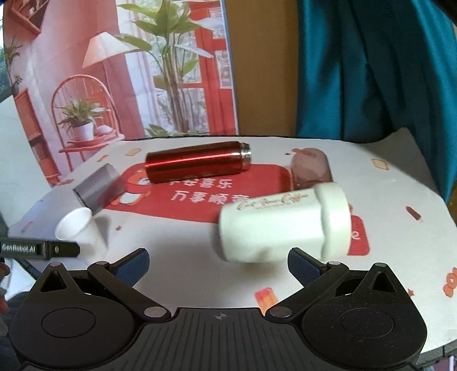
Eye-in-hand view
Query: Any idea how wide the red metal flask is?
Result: Approximately 61mm.
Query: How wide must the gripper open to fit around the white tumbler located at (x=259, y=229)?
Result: I'd put it at 70mm.
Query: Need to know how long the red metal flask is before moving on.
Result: 200mm or so.
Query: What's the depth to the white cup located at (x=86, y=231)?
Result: Roughly 242mm.
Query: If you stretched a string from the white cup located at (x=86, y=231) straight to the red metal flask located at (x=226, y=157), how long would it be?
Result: About 262mm, straight-line.
